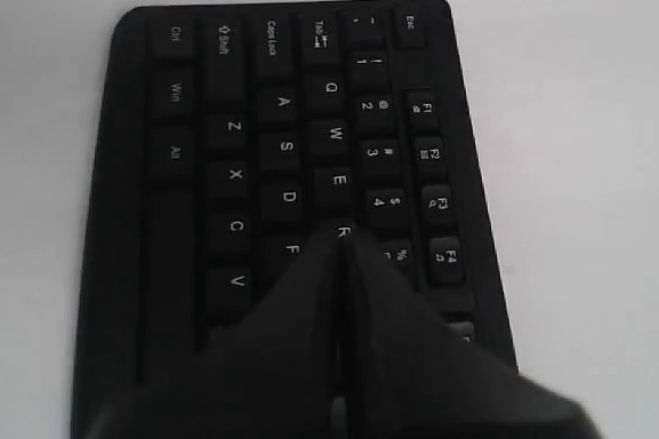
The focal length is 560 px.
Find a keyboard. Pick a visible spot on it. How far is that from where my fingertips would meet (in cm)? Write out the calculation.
Where the fingertips would meet: at (340, 300), depth ≈ 12.0 cm
Keyboard: at (260, 124), depth ≈ 20.6 cm
Forward = object depth − fingertip depth = 20.6 − 12.0 = 8.6 cm
Right of the fingertips ≈ -2.8 cm
Down from the fingertips ≈ -4.0 cm
Straight-line distance = √(forward² + right² + down²) = √(8.6² + (-2.8)² + (-4.0)²) = 9.9 cm
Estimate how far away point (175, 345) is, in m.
0.178
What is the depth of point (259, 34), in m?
0.218
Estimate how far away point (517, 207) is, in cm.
22.2
